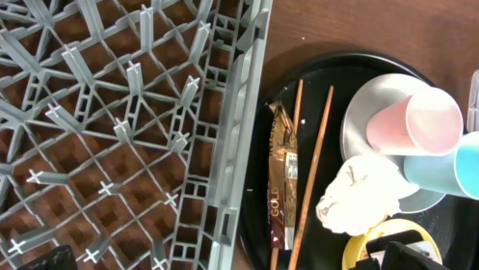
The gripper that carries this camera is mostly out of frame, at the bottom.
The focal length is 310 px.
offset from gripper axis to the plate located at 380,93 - Right: 19.8 cm, down: 4.3 cm.
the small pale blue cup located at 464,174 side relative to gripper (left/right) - Right.
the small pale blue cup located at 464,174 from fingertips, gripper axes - Right: 27.4 cm, down: 11.5 cm, forward: 24.7 cm.
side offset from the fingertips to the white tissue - Right: 14.4 cm.
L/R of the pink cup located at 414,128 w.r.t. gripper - Right.
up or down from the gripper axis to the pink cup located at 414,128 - Down.
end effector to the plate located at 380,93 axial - 33.7 cm.
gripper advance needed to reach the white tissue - 22.1 cm.
